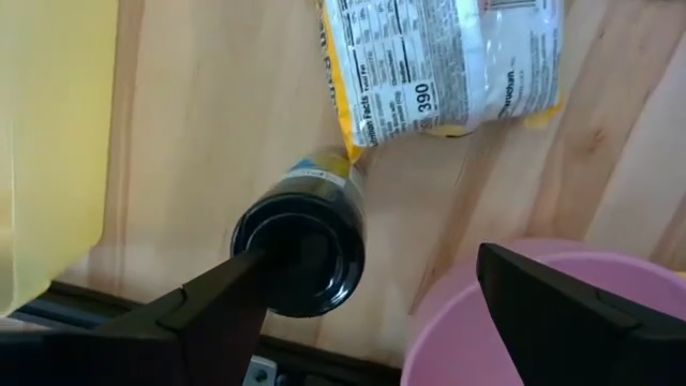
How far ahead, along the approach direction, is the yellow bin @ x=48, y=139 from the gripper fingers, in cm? 6.5
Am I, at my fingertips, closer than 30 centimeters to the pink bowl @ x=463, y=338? yes
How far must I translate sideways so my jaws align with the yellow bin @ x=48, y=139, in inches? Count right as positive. -6.0
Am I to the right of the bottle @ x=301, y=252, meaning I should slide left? yes
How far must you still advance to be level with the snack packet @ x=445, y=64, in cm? 5.8
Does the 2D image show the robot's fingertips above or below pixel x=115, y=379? above
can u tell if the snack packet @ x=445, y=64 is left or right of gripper right
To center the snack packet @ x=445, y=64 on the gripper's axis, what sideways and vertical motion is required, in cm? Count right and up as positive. 3.1, 5.8
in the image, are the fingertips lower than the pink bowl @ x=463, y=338 no
